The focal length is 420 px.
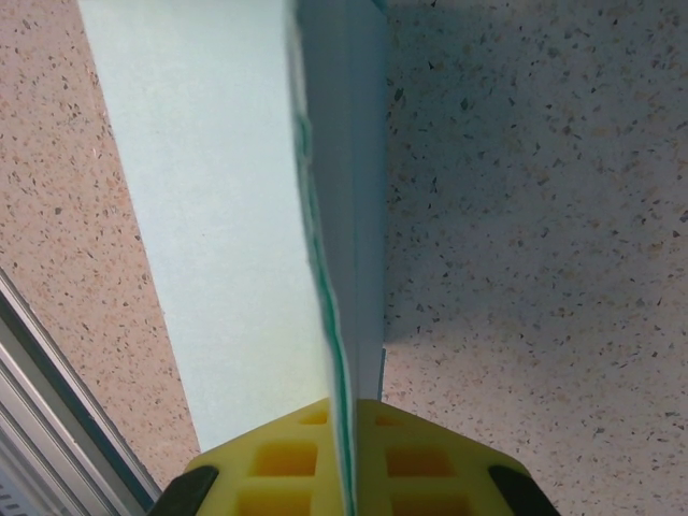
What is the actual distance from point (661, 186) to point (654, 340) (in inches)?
2.76

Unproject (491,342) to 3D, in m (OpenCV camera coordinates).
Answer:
(0.071, 0.039, 0.203)

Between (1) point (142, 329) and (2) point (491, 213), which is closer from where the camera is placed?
(2) point (491, 213)

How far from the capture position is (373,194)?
0.177 meters

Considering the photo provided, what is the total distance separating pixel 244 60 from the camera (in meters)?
0.063

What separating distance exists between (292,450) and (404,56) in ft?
0.493

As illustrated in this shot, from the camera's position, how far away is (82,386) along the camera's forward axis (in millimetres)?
279

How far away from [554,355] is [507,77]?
127mm

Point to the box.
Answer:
[334, 269]

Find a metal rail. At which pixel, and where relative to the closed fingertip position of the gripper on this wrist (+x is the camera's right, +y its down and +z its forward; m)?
(42, 387), offset (-0.215, 0.054, 0.201)

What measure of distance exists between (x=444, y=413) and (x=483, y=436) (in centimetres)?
2.5

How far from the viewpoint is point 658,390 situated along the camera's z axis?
195 mm

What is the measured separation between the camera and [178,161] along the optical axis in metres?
0.071

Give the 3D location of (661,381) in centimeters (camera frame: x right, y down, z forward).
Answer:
(14.6, 5.5, 19.3)

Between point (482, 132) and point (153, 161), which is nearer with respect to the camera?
point (153, 161)

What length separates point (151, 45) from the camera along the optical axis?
0.064 metres

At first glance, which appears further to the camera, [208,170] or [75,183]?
[75,183]

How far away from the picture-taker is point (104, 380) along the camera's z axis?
0.270 m

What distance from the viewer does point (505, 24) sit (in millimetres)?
154
